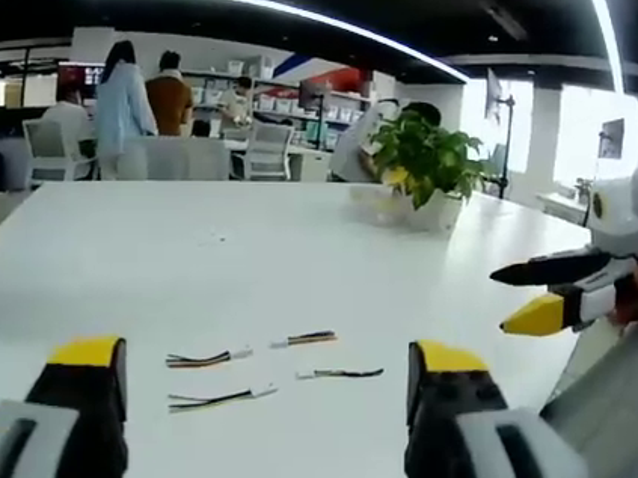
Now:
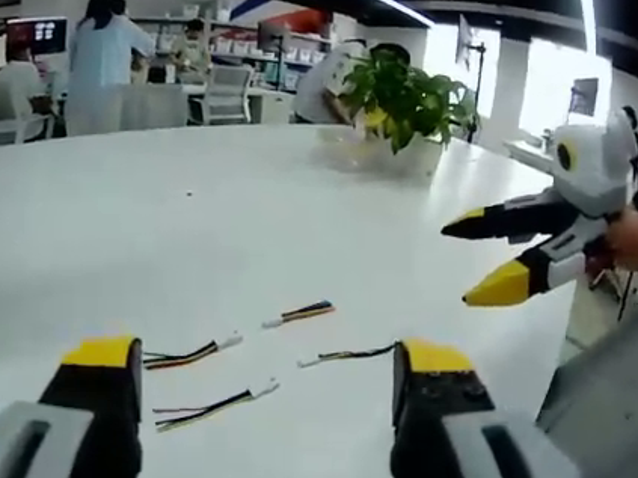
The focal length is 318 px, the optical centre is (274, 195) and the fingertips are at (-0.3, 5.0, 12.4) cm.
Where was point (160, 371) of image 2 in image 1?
[178, 370]
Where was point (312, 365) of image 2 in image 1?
[310, 378]
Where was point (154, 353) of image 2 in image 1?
[173, 355]
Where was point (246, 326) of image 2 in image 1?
[256, 343]
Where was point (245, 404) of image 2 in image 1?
[245, 401]
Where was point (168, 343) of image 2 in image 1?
[184, 349]
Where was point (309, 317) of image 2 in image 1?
[313, 342]
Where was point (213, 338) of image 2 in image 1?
[227, 349]
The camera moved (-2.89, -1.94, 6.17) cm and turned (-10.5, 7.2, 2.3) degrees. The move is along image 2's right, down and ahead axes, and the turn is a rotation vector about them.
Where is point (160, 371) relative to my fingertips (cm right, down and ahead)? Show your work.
In image 1: (178, 370)
Lens distortion: noticeable, but triangulation still works here
Without the rotation = (178, 370) rotated by (10.5, -7.2, -2.3) degrees = (148, 310)
Disparity in y = 310 - 371 = -61 px
Pixels from centre = 310 - 195 = 115 px
Depth = (focal length * move down - pixels from centre * move ahead) / disparity = (318 * (-1.94) - 115 * 6.17) / (-61) = (-616.92 - 709.55) / (-61) = -1326.47 / (-61) = 21.7 cm
Right of the camera ~ -9.3 cm
Down from the camera ~ 14.3 cm
Offset = (right, down, depth) - fingertips = (-9.3, 14.3, 21.7) - (-0.3, 5.0, 12.4) = (-9.0, 9.3, 9.3) cm
Between the fingers? no
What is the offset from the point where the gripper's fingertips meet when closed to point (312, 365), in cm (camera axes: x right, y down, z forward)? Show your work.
In image 1: (310, 378)
Lens distortion: too large to triangulate
Depth ~ 24.5 cm
Right of the camera ~ 3.3 cm
Down from the camera ~ 14.7 cm
Offset = (right, down, depth) - fingertips = (3.3, 14.7, 24.5) - (-0.3, 5.0, 12.4) = (3.6, 9.7, 12.1) cm
Between the fingers? no
